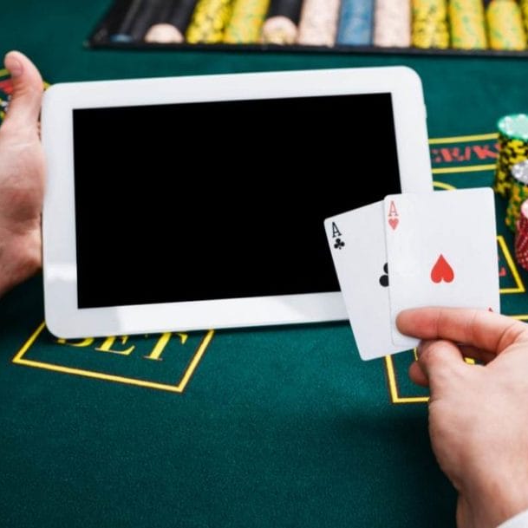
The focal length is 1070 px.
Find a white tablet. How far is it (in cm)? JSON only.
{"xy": [215, 195], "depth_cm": 74.5}
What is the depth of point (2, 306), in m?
0.780
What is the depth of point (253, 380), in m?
0.704
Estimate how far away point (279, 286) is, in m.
0.740
